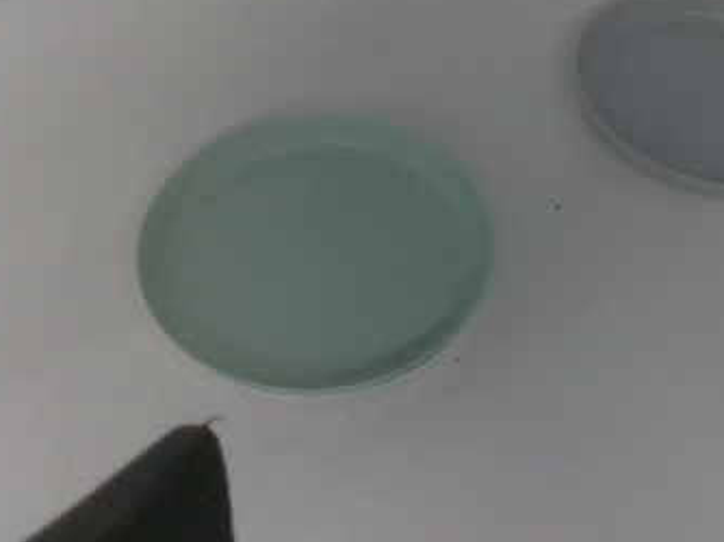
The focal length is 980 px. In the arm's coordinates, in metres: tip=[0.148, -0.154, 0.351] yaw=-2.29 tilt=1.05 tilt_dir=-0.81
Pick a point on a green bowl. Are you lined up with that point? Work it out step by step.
Green bowl: pixel (313, 239)
Spot straight below the gripper: below the picture
Offset right in the picture ≈ -0.060 m
Offset up in the picture ≈ 0.290 m
Picture right, in the arm's axes = (cos(yaw), sin(yaw)) = (cos(-2.29), sin(-2.29)) = (-0.659, -0.752)
Picture up, in the arm's axes = (-sin(yaw), cos(yaw)) = (0.752, -0.659)
Move = offset right × picture right + offset up × picture up = -0.060 × (-0.659, -0.752) + 0.290 × (0.752, -0.659) = (0.258, -0.146) m
Goal = tip + move = (0.148, -0.154) + (0.258, -0.146) = (0.406, -0.300) m
Distance to move = √(0.258² + (-0.146)²) = 0.296 m
Lined up (within 0.02 m)? 0.296 ≥ 0.02, so no
